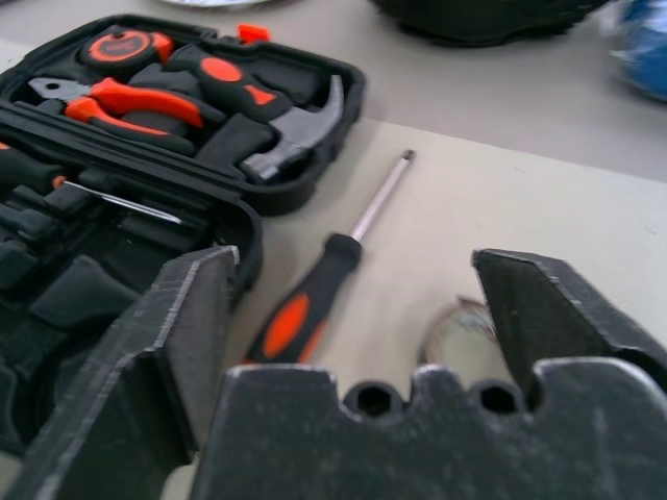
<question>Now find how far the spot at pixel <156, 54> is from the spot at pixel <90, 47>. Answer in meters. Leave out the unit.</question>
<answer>0.053</answer>
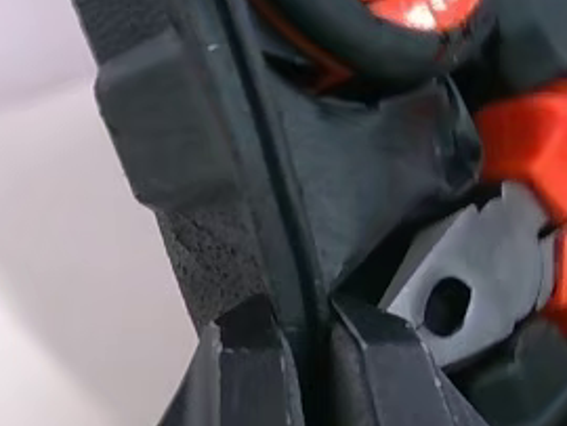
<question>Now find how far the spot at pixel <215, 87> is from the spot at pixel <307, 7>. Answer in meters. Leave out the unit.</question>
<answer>0.016</answer>
